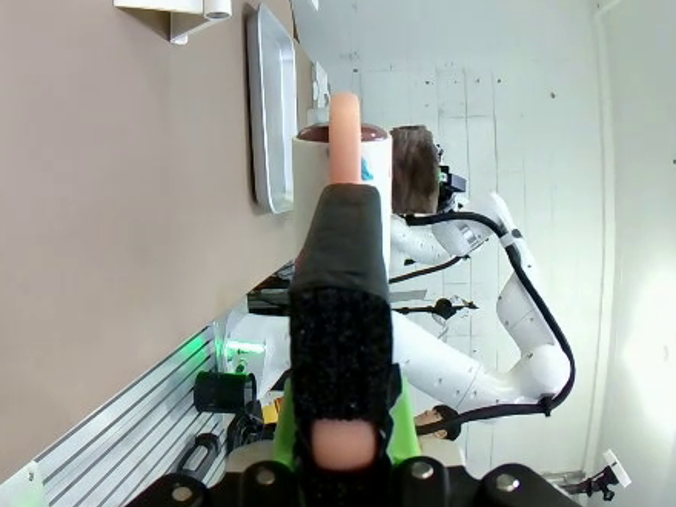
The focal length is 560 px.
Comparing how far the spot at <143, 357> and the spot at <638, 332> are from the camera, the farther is the spot at <638, 332>.
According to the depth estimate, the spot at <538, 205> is three hundred seventy-three centimetres from the camera.
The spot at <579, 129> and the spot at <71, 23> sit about three hundred eighty-one centimetres from each other.
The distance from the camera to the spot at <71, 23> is thirty-seven centimetres.
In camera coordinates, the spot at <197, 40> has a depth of sixty-four centimetres.
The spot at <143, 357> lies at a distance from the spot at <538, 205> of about three hundred sixty-three centimetres.
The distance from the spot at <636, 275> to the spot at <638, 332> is thirty-five centimetres.
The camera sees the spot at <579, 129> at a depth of three hundred sixty centimetres.
